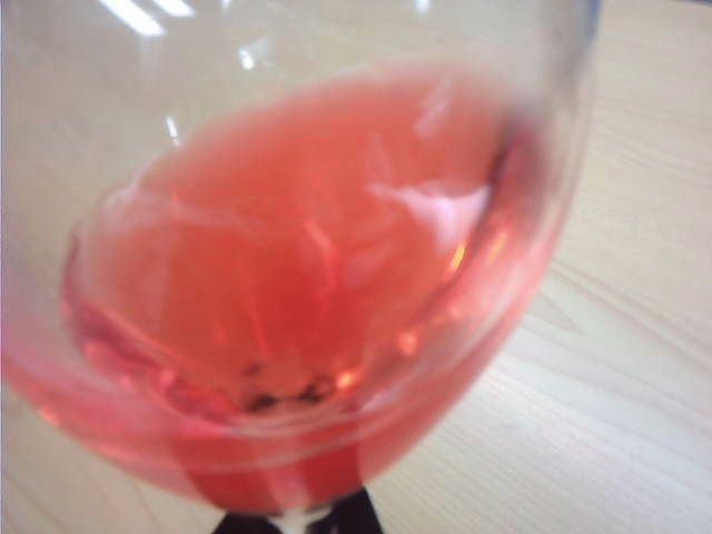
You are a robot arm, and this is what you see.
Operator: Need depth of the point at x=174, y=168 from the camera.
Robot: 0.366 m
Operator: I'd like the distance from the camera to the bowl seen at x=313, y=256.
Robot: 0.306 m
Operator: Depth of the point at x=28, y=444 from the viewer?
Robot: 0.253 m
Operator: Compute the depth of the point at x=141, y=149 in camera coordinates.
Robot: 0.378 m
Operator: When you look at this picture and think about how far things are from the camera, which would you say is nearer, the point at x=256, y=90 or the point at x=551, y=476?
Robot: The point at x=551, y=476
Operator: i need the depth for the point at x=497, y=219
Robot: 0.318 m
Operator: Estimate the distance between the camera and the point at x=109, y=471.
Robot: 0.240 m
